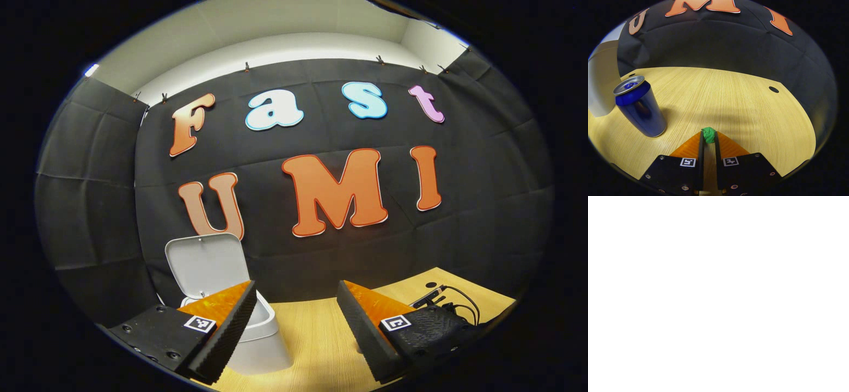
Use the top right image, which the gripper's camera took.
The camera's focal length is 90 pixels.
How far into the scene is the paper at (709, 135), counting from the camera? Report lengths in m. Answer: The depth is 0.124 meters.
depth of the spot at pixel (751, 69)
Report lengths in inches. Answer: The depth is 16.0 inches.
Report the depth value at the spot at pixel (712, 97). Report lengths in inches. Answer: It's 9.1 inches away.
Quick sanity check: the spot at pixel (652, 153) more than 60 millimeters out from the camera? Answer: Yes
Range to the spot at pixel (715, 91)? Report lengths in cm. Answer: 25.8 centimeters, roughly.
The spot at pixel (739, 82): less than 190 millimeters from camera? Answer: No
